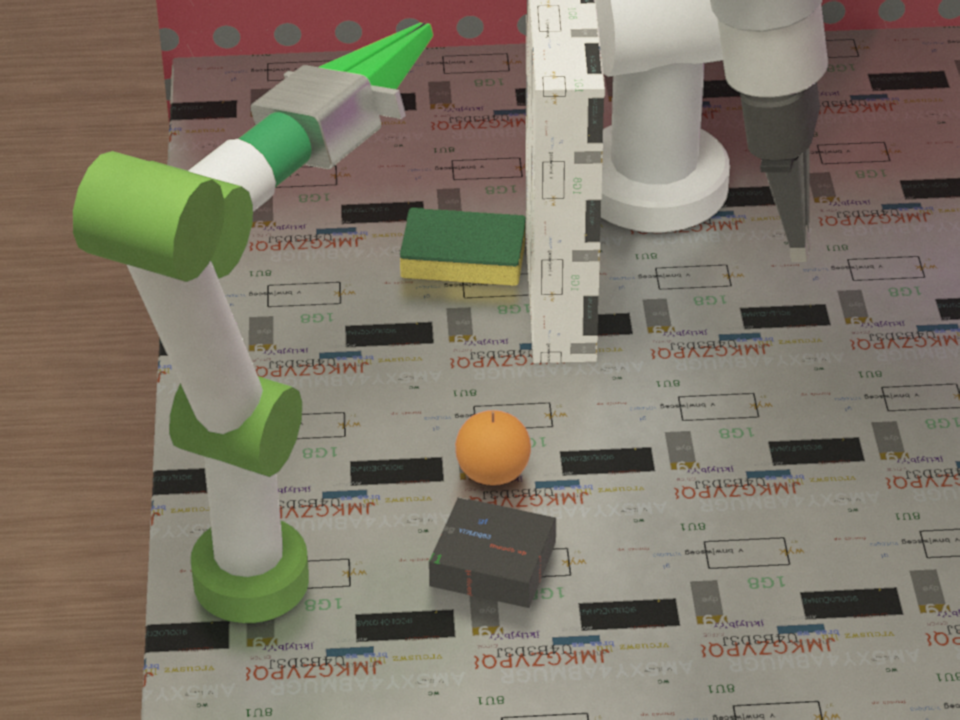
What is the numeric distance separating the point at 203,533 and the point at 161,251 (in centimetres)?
41.6

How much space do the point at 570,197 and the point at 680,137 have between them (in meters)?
0.250

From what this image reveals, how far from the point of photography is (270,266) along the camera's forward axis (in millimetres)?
2331

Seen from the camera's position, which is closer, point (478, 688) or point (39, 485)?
point (478, 688)

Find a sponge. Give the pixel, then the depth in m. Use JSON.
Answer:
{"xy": [463, 246], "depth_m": 2.306}

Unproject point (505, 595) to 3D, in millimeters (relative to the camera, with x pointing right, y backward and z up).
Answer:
(20, -2012, -180)

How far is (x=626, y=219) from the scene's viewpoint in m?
2.357

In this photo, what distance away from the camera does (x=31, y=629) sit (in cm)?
318.7

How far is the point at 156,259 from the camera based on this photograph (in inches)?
65.98

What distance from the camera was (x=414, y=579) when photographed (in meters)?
2.039

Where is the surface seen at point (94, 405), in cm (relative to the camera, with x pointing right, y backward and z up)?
(-51.2, -349.3, -6.0)

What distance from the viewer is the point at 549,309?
219.1cm

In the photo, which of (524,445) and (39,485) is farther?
(39,485)

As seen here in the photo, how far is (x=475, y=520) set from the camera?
204.6cm

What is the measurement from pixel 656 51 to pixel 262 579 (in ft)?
1.943

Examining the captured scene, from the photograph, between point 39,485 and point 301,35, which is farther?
point 39,485

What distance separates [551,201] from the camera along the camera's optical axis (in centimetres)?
211.7

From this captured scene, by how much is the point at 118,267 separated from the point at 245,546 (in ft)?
5.879
